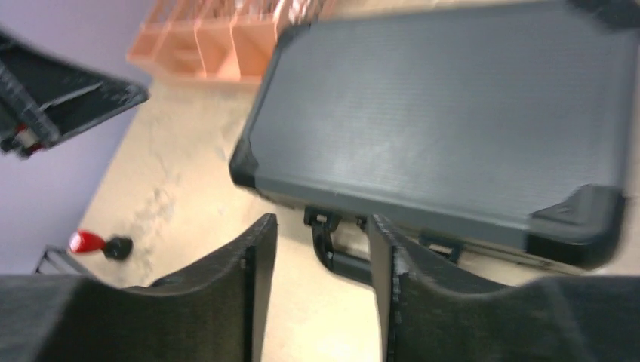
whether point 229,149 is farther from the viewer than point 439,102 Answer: Yes
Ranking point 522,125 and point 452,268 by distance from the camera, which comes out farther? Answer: Point 522,125
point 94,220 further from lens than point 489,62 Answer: Yes
